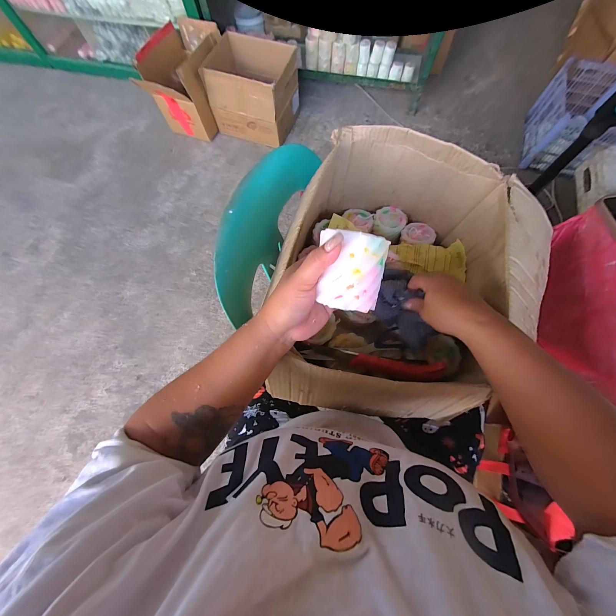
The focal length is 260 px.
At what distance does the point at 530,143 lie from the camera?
1.35 metres

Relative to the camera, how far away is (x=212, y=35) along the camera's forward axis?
127.4 centimetres

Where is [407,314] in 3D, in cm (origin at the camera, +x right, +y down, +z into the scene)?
(14.8, 0.9, 38.9)

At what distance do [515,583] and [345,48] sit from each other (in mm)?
1925

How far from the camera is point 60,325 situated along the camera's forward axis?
1.20m

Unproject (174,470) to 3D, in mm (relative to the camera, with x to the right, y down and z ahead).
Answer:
(-112, 137, 220)

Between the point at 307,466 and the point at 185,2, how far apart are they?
2066 mm

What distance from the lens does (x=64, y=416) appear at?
1052mm

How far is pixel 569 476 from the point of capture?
0.22 metres

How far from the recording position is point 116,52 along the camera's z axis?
1.68m

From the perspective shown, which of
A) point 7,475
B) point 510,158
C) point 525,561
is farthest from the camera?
point 510,158

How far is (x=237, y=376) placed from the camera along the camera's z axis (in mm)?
270

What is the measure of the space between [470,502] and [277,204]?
0.47 metres

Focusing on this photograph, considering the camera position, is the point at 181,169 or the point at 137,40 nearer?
the point at 181,169

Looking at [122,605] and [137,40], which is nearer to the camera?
[122,605]

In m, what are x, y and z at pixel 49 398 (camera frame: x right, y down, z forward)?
(-1.109, 0.390, 1.121)

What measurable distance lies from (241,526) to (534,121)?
2.06 metres

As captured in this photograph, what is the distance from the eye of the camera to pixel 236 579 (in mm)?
137

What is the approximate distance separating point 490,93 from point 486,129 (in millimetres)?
269

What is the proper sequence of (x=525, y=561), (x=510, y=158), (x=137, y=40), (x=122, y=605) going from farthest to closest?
(x=137, y=40)
(x=510, y=158)
(x=525, y=561)
(x=122, y=605)

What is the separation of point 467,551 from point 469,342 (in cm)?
18.8

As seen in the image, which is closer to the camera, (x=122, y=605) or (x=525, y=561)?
(x=122, y=605)

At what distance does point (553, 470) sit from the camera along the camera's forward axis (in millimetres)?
234
